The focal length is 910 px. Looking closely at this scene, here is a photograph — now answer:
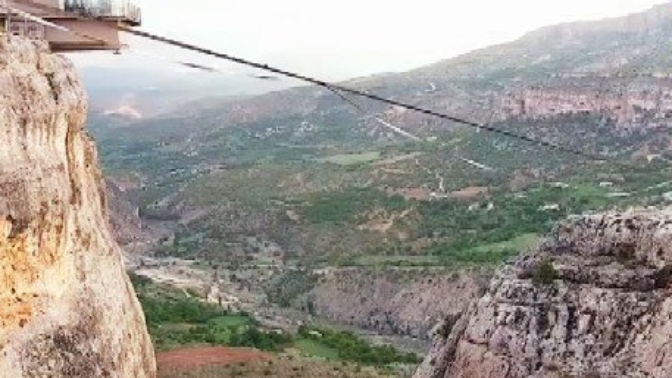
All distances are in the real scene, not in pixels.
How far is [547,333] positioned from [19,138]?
10.0 metres

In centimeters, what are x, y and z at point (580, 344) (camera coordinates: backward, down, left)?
(-1507, 267, -419)

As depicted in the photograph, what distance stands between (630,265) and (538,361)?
2352mm

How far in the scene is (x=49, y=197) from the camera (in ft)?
56.1

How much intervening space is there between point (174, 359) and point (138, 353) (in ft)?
124

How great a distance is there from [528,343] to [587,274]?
1626mm

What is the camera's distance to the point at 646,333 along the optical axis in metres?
14.0

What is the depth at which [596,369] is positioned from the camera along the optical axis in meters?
14.6

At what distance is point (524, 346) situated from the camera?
15.8 meters

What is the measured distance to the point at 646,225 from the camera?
15.6 m

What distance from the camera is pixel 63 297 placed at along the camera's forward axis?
17.5 metres

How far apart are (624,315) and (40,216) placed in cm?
1026

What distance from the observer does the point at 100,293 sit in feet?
63.7

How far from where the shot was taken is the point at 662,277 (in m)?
14.8

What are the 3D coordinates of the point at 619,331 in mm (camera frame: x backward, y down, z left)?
(-14668, 2385, -4757)

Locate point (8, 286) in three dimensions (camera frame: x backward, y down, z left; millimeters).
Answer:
(-15511, 1631, 5355)

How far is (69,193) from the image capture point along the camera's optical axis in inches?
757
